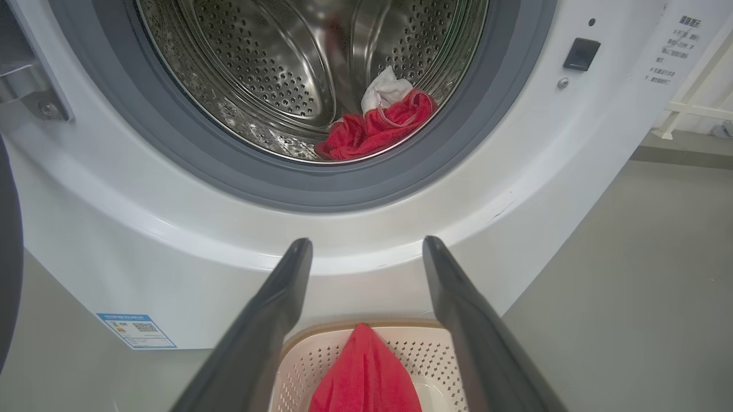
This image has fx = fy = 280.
Query: How far apart are point 555,28 and point 570,321 in real space, point to point (m)?
Result: 0.601m
Query: Quick one: point 446,357 nearer the lens than point 555,28?
Result: nope
Query: Figure out the depth difference between point 652,213 and the closer point 476,114
Give it in m.
Result: 0.677m
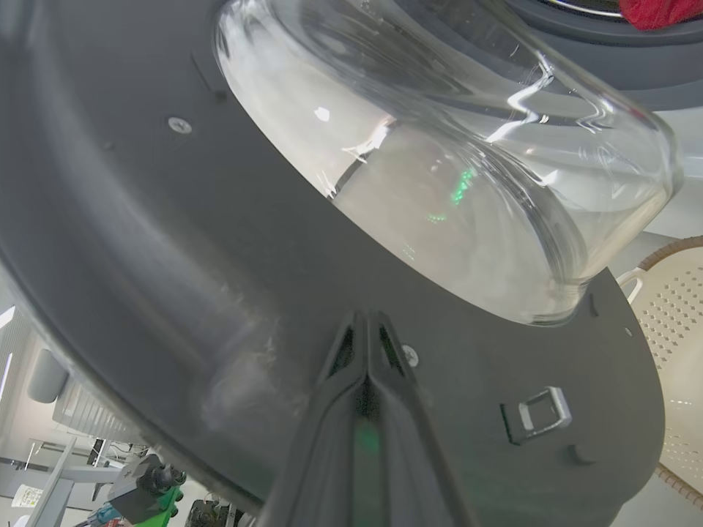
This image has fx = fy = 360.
Query: How far apart are point 679,372 and point 696,390 in real space, point to point (m)?
Result: 0.024m
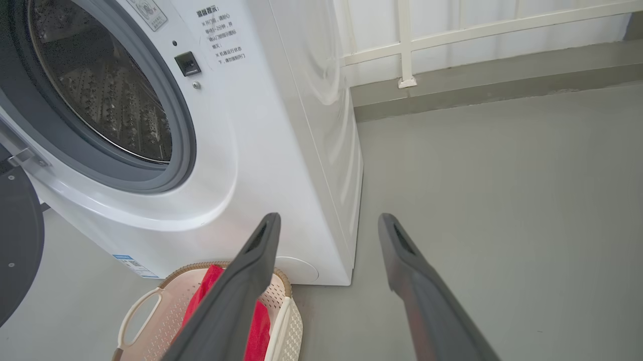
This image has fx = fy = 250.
Query: How far apart are point 125,241 and point 155,204 in real space, point to point (m)?
Result: 0.181m
